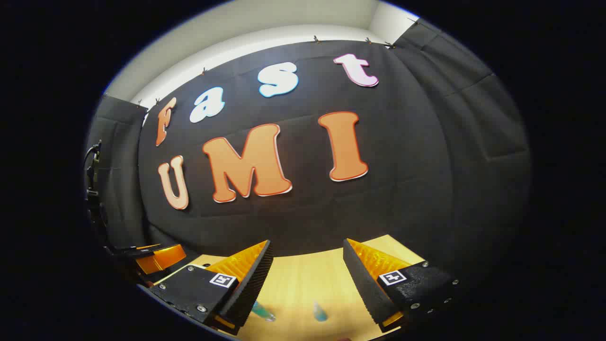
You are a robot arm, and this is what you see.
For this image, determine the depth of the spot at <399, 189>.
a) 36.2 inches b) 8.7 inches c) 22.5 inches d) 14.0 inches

c

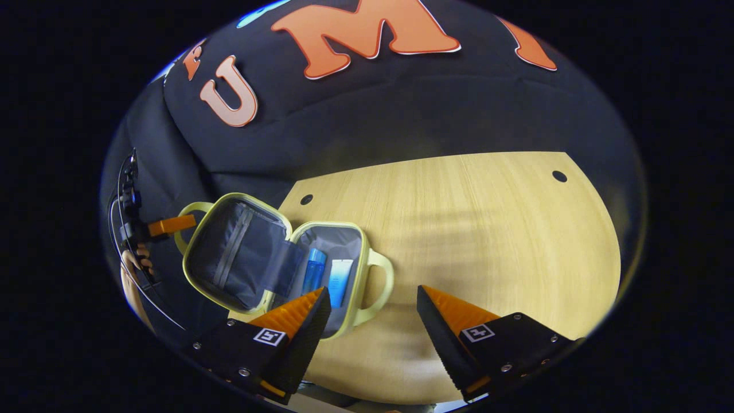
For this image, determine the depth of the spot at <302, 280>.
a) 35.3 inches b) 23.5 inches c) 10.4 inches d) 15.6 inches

d

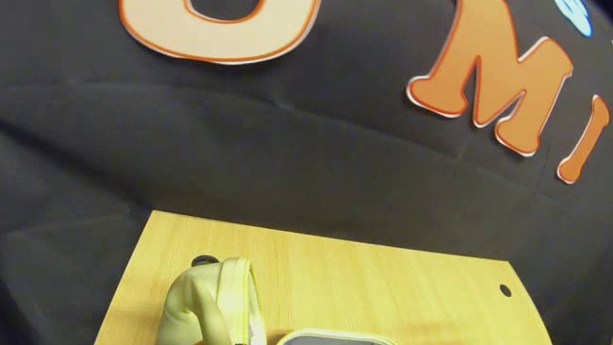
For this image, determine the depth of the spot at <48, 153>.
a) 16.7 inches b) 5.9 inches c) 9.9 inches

a

